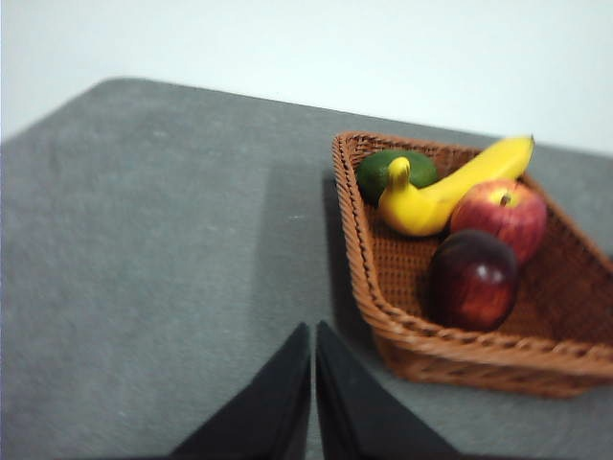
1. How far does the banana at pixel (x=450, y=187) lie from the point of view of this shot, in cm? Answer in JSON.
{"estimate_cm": 38.6}
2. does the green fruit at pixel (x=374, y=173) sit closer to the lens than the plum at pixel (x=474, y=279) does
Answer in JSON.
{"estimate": false}
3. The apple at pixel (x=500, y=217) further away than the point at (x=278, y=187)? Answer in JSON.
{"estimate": false}
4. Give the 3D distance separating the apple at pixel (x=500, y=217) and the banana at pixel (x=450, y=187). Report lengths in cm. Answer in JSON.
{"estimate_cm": 7.0}
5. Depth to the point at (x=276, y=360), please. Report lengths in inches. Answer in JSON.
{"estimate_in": 3.9}
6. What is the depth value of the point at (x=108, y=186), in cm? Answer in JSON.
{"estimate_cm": 39.2}
